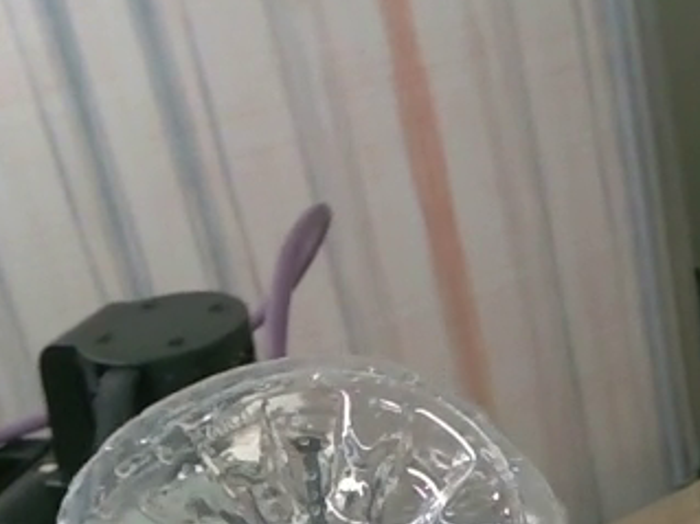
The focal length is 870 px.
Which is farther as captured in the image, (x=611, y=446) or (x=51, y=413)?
(x=611, y=446)

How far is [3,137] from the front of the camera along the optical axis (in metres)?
0.73

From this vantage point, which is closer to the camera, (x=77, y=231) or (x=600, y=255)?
(x=77, y=231)

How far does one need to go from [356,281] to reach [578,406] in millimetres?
310

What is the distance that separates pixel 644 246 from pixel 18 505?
29.70 inches

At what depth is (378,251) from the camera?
856 millimetres

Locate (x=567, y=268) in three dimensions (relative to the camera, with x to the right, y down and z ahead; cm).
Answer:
(23.5, 0.7, 92.4)

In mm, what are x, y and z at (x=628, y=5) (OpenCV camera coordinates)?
(284, -261, 855)

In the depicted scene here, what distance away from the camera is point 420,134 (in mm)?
843

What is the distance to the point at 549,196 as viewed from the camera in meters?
0.90

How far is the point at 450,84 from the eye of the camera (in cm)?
84.2

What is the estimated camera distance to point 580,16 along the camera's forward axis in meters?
0.86

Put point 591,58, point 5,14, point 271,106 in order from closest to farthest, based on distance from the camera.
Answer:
point 5,14 → point 271,106 → point 591,58

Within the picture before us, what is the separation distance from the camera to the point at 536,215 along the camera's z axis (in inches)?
35.43

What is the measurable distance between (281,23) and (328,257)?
0.737ft

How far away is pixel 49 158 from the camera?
74.6 centimetres

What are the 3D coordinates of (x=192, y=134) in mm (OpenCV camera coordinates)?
(-141, -115, 778)

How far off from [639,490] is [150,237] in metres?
0.64

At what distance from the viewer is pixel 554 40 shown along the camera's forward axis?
2.832ft

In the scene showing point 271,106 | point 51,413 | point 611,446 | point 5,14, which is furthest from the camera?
point 611,446

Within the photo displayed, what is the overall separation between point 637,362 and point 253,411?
0.94m

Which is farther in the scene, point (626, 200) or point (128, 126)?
point (626, 200)

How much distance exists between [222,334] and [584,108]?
69.6 centimetres
